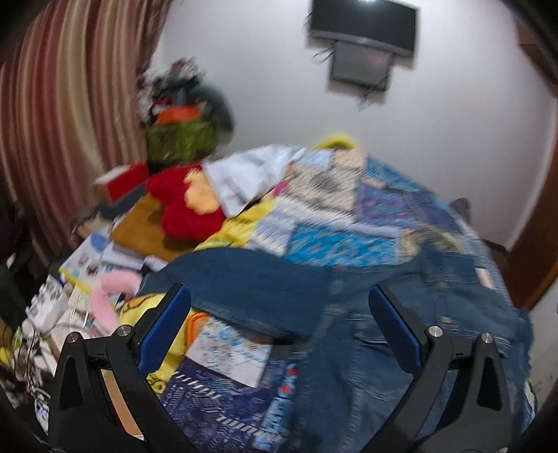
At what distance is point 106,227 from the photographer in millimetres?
632

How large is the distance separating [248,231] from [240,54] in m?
1.57

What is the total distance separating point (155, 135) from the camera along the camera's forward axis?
1.31 m

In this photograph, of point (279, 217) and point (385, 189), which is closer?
point (279, 217)

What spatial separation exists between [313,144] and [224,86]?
2.873ft

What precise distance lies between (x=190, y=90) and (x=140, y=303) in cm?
152.4

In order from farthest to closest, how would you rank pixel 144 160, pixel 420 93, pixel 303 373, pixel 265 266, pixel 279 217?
pixel 144 160 > pixel 420 93 > pixel 279 217 > pixel 265 266 > pixel 303 373

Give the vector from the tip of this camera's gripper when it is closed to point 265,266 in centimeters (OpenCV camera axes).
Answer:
(-2.5, 4.2, 26.0)

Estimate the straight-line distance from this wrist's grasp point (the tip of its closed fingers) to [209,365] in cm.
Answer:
22.9

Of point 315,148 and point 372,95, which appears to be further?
point 315,148

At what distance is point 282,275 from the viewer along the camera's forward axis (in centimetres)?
38.5

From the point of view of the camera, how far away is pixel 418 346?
2.44 inches

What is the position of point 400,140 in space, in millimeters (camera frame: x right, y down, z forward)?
(896, -626, 1316)

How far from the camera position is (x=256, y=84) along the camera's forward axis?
4.551ft

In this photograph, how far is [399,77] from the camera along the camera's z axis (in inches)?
41.75

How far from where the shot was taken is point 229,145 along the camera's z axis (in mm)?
1736

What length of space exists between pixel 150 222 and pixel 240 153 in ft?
1.53

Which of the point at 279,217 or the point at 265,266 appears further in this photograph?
the point at 279,217

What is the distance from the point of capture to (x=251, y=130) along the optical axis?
5.299 feet

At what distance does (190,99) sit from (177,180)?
3.664 ft

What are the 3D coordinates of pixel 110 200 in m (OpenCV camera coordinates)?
(-0.763, -0.111, 0.737)

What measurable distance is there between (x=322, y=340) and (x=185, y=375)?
0.22m

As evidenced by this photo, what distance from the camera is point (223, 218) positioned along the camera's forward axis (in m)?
0.57

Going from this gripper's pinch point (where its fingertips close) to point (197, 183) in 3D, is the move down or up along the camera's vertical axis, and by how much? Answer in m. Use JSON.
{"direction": "up", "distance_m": 0.151}

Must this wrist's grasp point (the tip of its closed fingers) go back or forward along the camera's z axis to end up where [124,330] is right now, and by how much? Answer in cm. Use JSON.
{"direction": "back", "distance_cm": 6.5}

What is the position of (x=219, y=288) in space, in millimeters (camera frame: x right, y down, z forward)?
(-96, 102, 324)

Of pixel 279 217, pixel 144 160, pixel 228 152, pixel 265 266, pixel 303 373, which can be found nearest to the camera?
pixel 303 373
